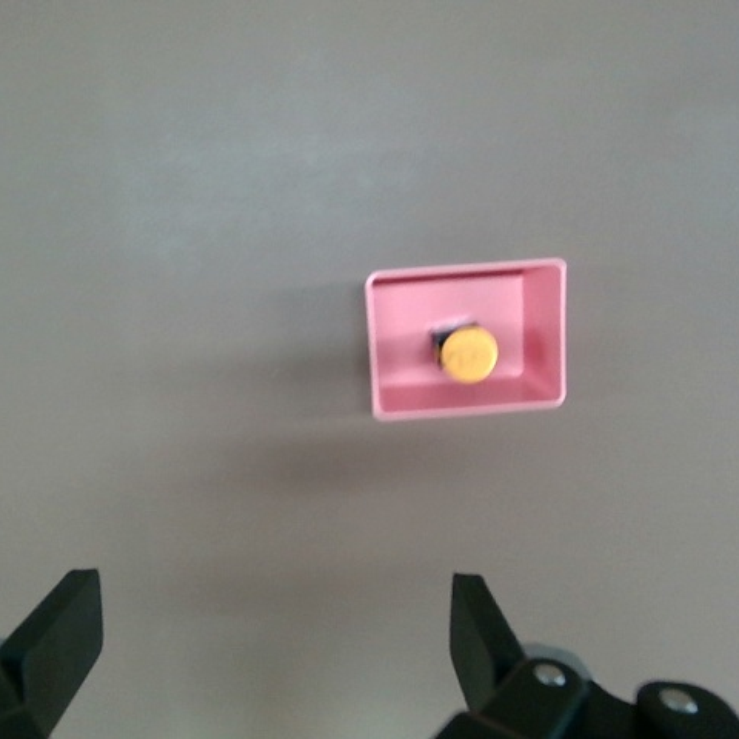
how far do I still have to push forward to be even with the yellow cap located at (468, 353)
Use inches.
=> 10.4
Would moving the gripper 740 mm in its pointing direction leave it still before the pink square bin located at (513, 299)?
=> No.
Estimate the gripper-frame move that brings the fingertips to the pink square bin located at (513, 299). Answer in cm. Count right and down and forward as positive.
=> 17.4, -8.1, 34.2
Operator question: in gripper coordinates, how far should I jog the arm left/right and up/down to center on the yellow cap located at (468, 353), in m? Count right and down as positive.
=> 0.118, -0.042
